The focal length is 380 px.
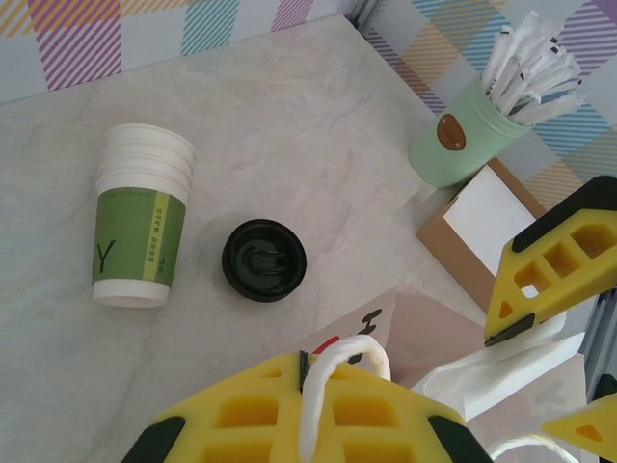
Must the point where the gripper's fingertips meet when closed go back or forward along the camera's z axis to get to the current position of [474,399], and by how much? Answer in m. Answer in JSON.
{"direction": "forward", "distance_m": 0.035}

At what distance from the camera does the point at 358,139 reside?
0.594 metres

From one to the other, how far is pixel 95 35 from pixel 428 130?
0.461 meters

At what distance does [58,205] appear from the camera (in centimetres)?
37.5

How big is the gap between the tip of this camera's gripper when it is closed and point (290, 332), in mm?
331

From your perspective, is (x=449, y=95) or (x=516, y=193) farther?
(x=449, y=95)

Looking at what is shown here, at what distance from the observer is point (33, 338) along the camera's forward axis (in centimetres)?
32.1

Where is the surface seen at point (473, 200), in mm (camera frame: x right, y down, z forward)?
(261, -50, 576)

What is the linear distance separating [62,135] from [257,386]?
0.441 meters

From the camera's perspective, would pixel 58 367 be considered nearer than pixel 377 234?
Yes

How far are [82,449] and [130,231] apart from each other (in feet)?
0.591

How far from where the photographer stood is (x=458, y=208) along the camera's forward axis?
1.816 ft

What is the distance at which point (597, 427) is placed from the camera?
0.383 ft

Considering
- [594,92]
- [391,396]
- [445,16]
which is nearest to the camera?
[391,396]

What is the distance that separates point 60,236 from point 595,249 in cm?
41.0

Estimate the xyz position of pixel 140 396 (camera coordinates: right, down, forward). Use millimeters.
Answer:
(-145, 146, 334)

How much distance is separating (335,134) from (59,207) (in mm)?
377

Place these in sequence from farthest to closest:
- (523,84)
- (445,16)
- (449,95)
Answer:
(449,95) > (445,16) > (523,84)

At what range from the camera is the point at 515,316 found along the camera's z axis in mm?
136

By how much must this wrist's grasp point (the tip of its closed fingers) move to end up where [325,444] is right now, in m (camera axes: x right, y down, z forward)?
(0.003, -0.003, -0.036)

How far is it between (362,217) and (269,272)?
0.578ft

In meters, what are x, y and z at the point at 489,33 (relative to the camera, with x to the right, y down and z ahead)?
(0.325, -0.348, 0.655)

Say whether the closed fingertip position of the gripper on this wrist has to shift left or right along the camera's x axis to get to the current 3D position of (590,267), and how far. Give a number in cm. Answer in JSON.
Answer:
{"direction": "right", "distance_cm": 9.4}

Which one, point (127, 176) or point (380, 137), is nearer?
point (127, 176)

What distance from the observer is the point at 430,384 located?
0.131 m

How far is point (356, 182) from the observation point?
21.66 inches

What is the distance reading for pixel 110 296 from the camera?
0.310 metres
